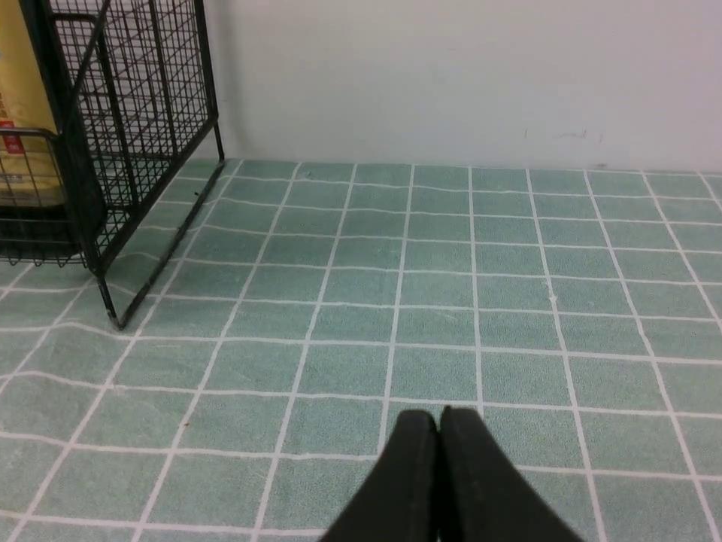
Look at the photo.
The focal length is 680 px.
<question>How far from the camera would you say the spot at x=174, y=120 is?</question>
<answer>about 524 millimeters</answer>
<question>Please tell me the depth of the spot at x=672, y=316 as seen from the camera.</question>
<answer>about 398 millimeters</answer>
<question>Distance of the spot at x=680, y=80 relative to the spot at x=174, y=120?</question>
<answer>about 391 millimeters</answer>
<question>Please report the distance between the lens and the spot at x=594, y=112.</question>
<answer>about 548 millimeters</answer>
